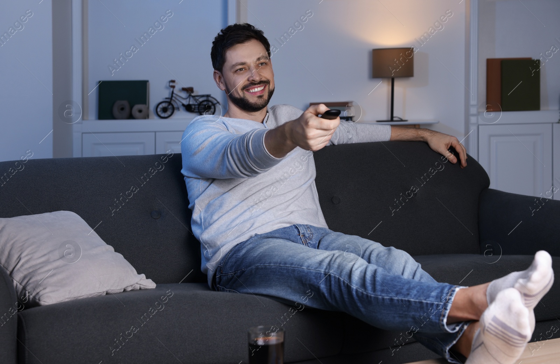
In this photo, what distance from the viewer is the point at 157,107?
4418mm

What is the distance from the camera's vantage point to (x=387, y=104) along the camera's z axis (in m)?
4.57

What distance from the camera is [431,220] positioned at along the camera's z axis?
2.00 m

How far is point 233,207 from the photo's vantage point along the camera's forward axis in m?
1.52

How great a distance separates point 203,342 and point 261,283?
0.69 feet

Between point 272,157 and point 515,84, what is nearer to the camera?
point 272,157

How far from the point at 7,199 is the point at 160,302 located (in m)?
0.76

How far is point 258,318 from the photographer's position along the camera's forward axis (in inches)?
49.7

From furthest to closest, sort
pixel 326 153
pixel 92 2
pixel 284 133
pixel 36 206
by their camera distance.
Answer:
1. pixel 92 2
2. pixel 326 153
3. pixel 36 206
4. pixel 284 133

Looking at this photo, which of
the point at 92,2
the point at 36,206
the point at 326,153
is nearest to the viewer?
the point at 36,206

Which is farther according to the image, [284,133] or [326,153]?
[326,153]

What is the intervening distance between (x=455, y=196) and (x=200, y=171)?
1138mm

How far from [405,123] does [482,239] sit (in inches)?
96.1

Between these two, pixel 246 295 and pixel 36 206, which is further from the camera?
pixel 36 206

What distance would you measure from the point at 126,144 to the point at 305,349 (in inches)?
131

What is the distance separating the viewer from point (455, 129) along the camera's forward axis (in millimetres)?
4504

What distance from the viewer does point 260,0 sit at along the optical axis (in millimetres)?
4355

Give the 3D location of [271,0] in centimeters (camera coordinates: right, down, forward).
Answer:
(-8, -162, 436)

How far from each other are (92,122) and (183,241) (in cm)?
284

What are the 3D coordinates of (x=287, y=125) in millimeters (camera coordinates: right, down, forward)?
(17, -130, 1125)

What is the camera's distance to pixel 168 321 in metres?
1.21

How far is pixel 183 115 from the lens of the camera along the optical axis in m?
4.46

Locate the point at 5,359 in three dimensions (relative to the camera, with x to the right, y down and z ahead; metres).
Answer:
(-0.60, 0.39, 1.07)
